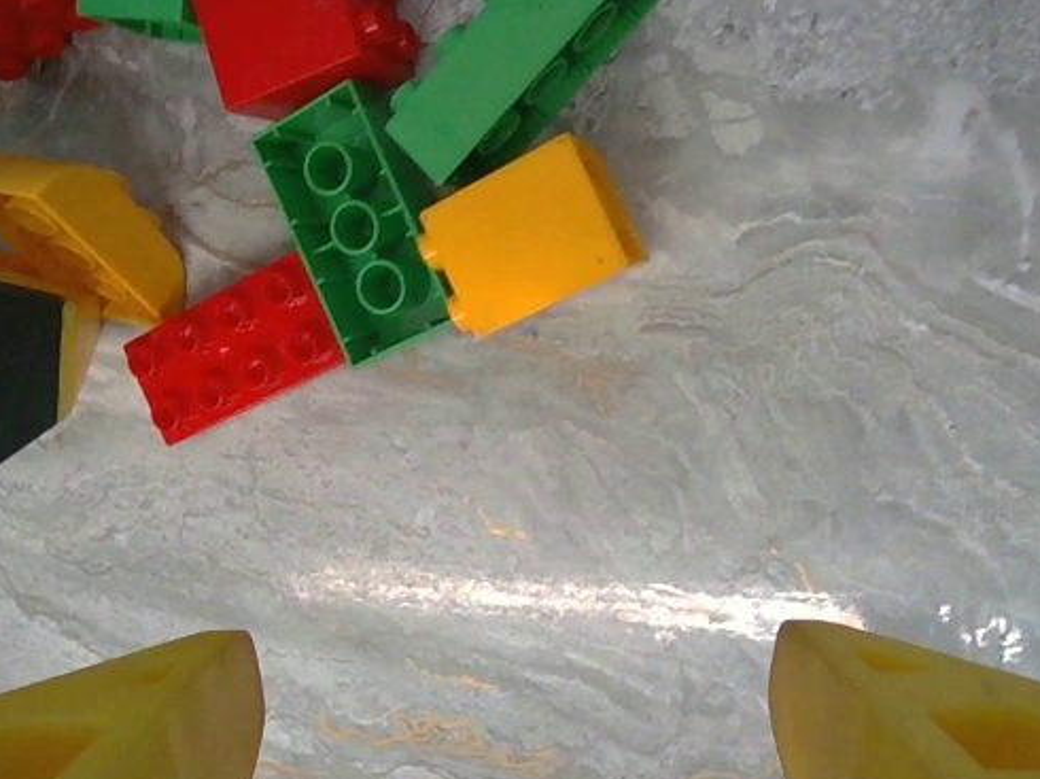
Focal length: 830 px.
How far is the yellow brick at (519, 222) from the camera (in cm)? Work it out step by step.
Real size ≈ 3.1 cm
Endpoints: (495, 172), (557, 302)
Size in the image = √((557 − 495)² + (302 − 172)²) = 144 px
Depth = focal length × real size / size in the image = 830 × 3.1 / 144 = 17.9 cm
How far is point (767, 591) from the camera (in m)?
0.207
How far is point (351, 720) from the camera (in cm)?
24.9
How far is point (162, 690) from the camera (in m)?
0.075
